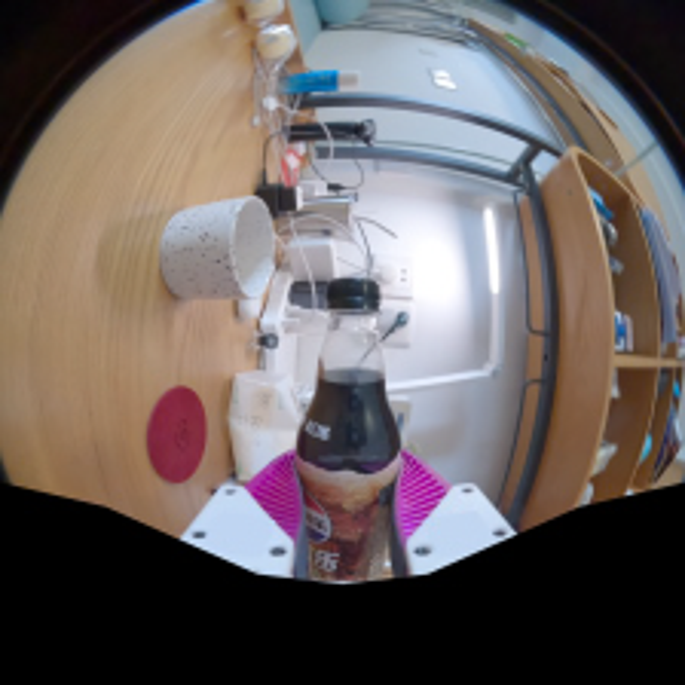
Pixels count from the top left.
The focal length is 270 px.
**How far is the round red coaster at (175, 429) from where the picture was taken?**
18.9 centimetres.

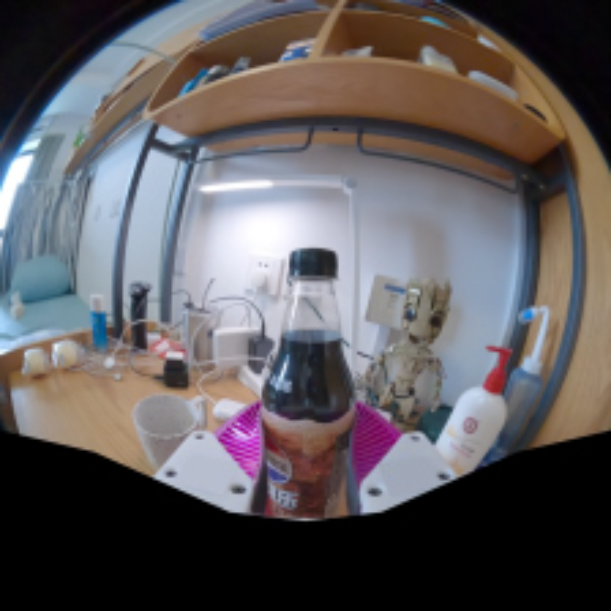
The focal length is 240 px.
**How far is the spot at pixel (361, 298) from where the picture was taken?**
46.7 centimetres.

